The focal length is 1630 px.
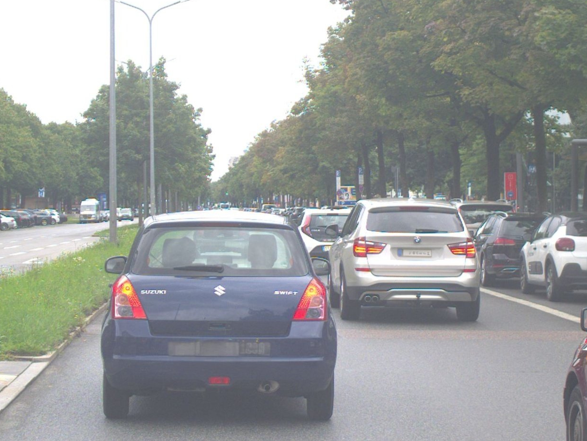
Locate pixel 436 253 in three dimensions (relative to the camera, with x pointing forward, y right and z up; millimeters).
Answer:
(20991, 1830, -420)

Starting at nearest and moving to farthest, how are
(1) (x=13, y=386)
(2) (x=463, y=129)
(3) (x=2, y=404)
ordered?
(3) (x=2, y=404) < (1) (x=13, y=386) < (2) (x=463, y=129)

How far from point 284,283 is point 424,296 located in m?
10.1

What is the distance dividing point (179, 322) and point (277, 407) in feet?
2.86

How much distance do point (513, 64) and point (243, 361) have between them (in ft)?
103

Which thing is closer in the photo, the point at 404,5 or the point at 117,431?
the point at 117,431

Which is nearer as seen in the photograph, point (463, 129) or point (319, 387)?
point (319, 387)

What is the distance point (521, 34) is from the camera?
3356 cm

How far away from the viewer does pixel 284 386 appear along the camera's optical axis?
35.4 feet

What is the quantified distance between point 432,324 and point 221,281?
11.1m

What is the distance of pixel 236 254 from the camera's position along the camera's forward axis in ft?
35.2

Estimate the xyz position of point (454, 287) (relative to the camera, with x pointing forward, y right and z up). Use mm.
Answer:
(20796, 2051, -839)

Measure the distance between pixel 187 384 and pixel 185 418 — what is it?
1.01m

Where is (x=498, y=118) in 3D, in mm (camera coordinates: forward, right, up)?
(49598, 6199, 3054)

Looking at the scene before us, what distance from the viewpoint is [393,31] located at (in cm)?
4817

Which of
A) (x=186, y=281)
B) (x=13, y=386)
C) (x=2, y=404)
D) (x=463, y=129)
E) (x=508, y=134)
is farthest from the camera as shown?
(x=463, y=129)

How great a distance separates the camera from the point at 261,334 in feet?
35.5

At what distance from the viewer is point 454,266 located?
20.9 meters

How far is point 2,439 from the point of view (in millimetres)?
10617

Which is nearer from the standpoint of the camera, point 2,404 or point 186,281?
point 186,281

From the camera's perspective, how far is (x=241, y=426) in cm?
1130

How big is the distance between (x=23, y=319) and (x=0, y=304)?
1.71m

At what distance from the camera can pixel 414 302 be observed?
823 inches
